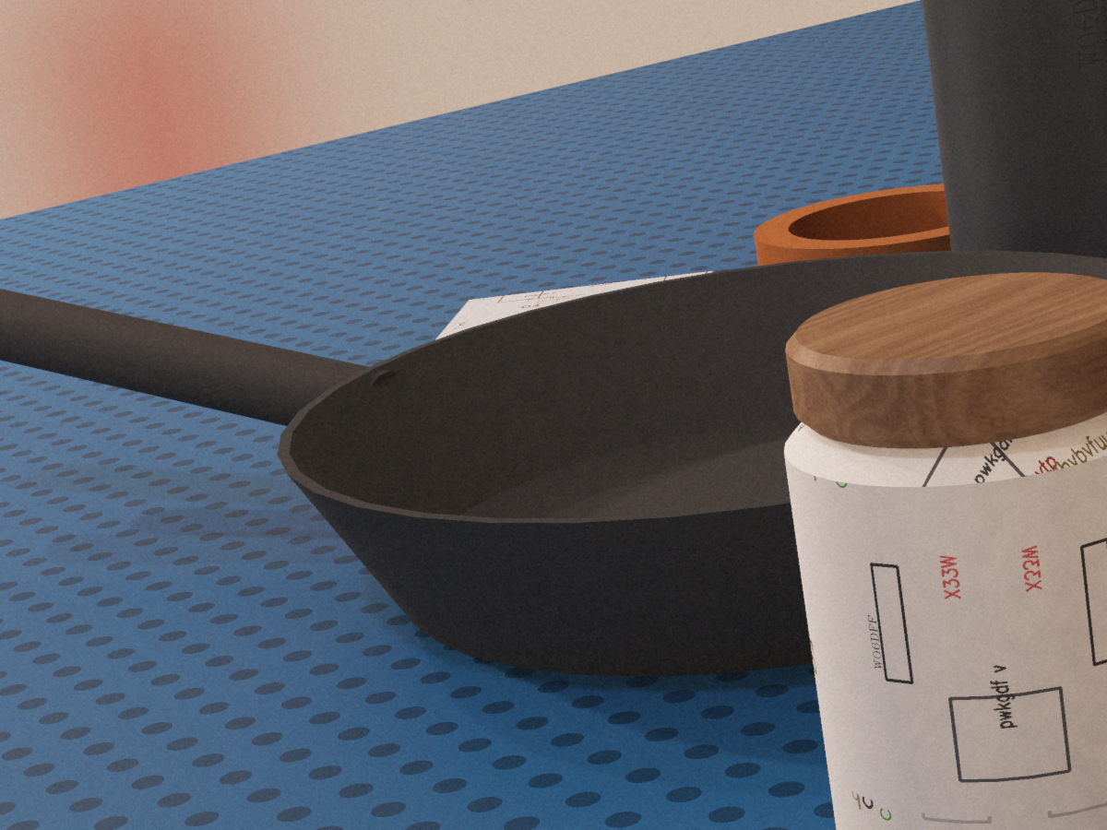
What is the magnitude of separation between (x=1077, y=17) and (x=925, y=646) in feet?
1.236

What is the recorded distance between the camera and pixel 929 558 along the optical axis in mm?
402

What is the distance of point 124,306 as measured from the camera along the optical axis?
108.7 cm

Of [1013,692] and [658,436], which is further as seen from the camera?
[658,436]

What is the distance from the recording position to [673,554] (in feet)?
1.723

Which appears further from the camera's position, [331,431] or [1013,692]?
[331,431]

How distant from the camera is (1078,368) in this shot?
1.303 feet

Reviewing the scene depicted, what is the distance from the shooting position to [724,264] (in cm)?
97.4

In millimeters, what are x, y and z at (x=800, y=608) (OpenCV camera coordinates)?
(53, 42, 536)

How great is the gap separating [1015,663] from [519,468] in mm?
318

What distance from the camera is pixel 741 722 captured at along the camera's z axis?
522 mm

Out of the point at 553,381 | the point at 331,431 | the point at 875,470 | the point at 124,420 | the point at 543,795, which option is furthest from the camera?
the point at 124,420

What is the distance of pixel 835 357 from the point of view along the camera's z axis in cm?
40.7

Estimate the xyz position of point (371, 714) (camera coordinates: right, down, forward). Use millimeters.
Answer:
(-41, 68, 561)

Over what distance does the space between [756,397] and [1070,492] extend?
335 mm

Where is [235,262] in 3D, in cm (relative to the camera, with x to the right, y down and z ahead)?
(-14.7, -7.1, 115.0)

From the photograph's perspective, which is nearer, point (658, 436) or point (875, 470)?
point (875, 470)

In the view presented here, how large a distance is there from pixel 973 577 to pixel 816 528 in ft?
0.099

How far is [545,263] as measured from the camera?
1.032 metres

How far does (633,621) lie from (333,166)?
88.5cm

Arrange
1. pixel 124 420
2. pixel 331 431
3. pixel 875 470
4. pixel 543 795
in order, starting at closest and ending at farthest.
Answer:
pixel 875 470, pixel 543 795, pixel 331 431, pixel 124 420

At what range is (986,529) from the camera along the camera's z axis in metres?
0.398
